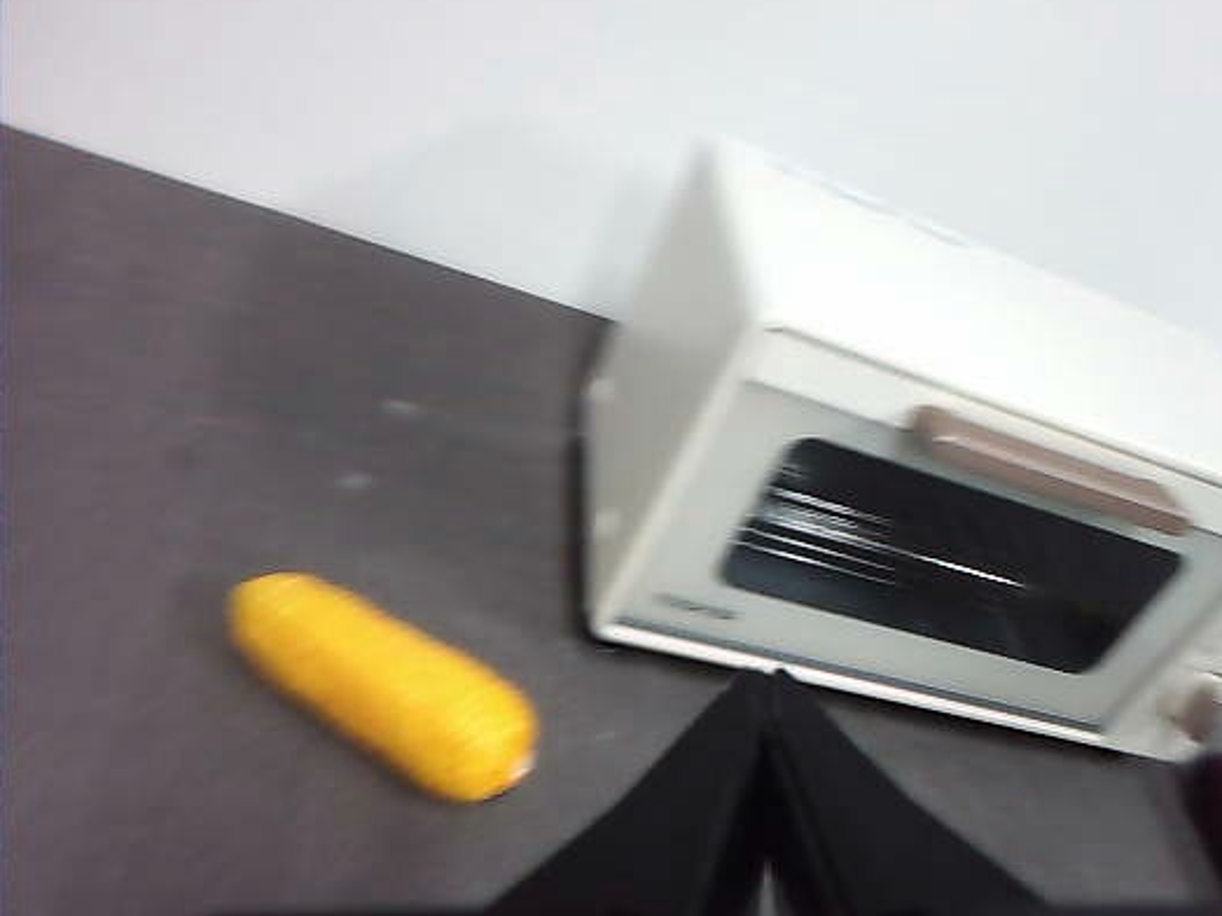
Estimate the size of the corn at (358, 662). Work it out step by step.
Real span ≈ 13.5 cm
Endpoints: (241, 584), (525, 774)
Span in the image = √((525 - 241)² + (774 - 584)²) = 342 px
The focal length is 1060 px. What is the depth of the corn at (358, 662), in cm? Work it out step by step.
Distance from the camera = focal length × real span / span in the image = 1060 × 13.5 / 342 = 41.8 cm
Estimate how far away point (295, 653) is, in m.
0.406
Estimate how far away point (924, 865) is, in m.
0.083
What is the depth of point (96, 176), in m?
0.643
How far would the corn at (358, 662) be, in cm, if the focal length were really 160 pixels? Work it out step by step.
Distance from the camera = focal length × real span / span in the image = 160 × 13.5 / 342 = 6.3 cm
